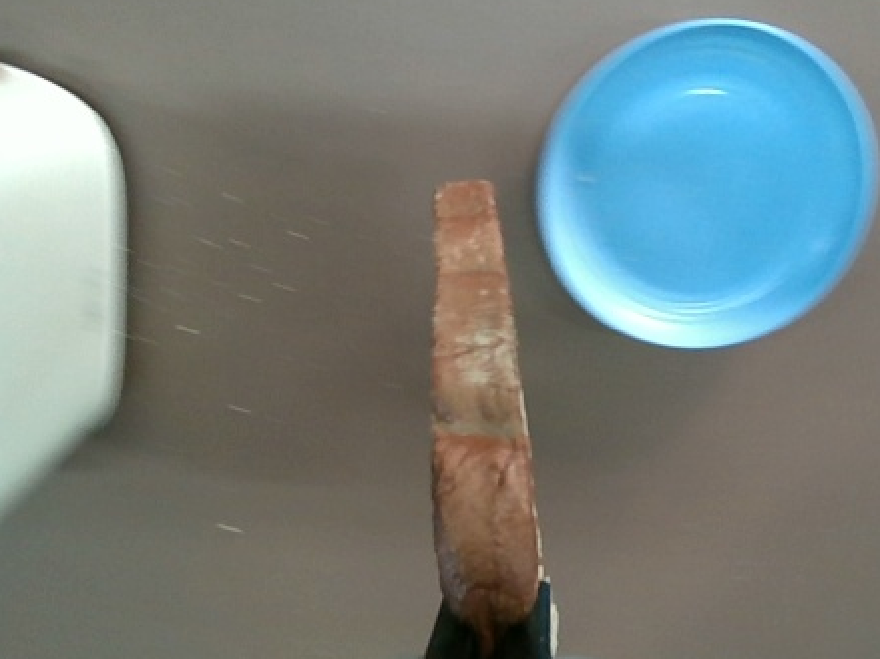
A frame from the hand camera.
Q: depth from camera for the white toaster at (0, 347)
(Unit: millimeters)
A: about 357 millimeters
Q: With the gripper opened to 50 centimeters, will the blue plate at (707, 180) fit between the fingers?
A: yes
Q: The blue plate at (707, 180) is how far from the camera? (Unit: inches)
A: about 18.6 inches
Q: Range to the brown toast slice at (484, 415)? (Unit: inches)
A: about 5.5 inches
